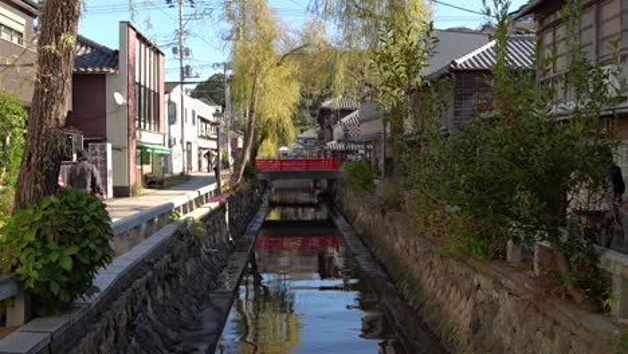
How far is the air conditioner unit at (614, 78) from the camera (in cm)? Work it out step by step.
Opposite edges: (608, 64), (617, 95)
Physical size ≈ 31.9 cm
Size in pixels = √((617 − 608)² + (95 − 64)²) = 32 px
Focal length ≈ 650 px
Depth = focal length × physical size ÷ size in pixels = 650 × 31.9 ÷ 32 = 648.0 cm
